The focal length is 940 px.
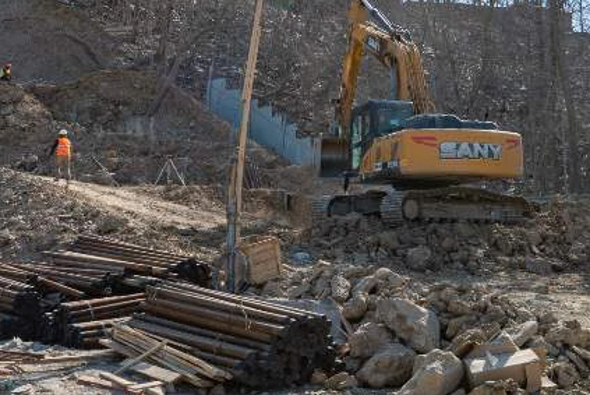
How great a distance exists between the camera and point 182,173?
25030 mm

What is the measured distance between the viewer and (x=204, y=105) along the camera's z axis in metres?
32.8

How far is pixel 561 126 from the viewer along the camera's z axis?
1220 inches

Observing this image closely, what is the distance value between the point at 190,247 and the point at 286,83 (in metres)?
20.8

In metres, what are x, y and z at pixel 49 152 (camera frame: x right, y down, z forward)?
(-6.63, -1.20, 24.90)

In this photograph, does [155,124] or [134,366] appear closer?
[134,366]

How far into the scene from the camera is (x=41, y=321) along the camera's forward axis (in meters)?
11.5

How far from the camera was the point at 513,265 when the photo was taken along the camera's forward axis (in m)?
15.9

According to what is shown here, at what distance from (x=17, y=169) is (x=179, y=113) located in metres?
8.10

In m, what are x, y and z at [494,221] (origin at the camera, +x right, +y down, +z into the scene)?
(3.48, 0.40, 17.32)

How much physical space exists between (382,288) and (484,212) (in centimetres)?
578

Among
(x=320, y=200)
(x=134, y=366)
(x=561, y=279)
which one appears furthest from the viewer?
(x=320, y=200)

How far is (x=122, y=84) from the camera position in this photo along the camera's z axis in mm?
30279

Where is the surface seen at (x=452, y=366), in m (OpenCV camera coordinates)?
(1.42, 1.54, 9.02)

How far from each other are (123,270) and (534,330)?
5.61 m

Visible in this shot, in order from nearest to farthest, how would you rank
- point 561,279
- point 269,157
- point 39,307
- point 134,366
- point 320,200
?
point 134,366 < point 39,307 < point 561,279 < point 320,200 < point 269,157

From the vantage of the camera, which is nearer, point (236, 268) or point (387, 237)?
point (236, 268)

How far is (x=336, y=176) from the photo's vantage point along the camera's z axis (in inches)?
750

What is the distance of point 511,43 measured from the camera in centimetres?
4162

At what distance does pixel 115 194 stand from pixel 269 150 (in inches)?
385

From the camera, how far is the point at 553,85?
91.3ft

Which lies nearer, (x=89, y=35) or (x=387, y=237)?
(x=387, y=237)

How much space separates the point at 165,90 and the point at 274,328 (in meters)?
21.6
